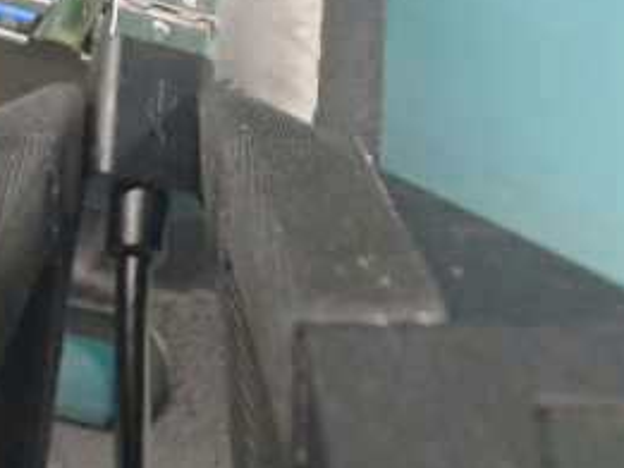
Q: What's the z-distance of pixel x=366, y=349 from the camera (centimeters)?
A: about 8.8 centimeters
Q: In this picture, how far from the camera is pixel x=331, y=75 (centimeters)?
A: about 21.9 centimeters
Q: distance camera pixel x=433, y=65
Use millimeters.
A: about 303 millimeters
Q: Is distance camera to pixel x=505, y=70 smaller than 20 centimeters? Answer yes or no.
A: no
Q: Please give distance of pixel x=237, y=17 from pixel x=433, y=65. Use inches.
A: about 4.0 inches
